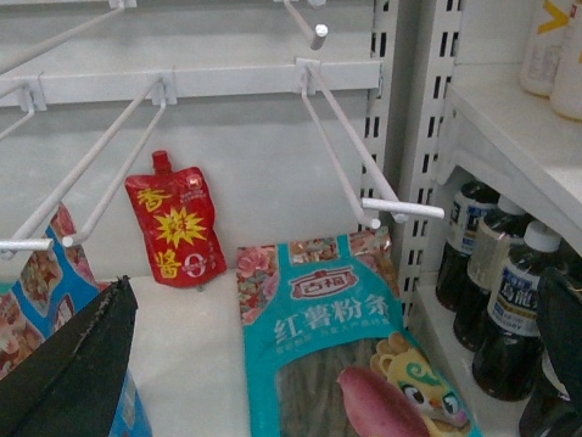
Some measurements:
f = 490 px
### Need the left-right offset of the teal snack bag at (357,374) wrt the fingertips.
Right by 2.1 in

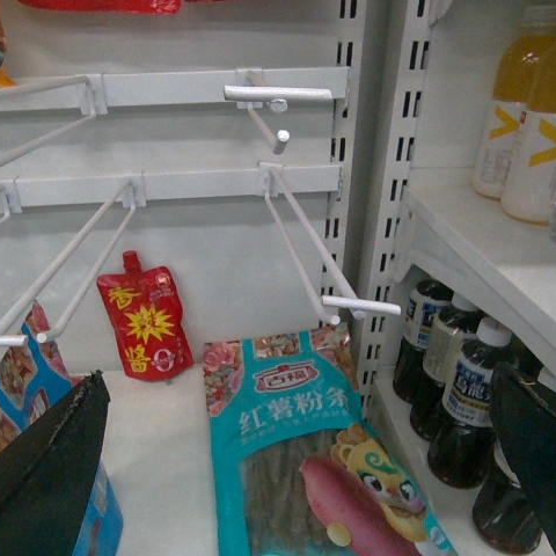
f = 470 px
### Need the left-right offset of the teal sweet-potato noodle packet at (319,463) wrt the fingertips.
Right by 2.1 in

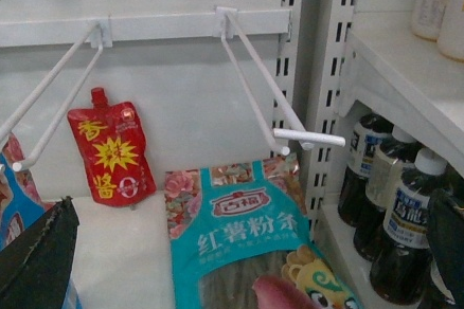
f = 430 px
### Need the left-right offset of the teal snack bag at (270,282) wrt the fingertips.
Right by 2.1 in

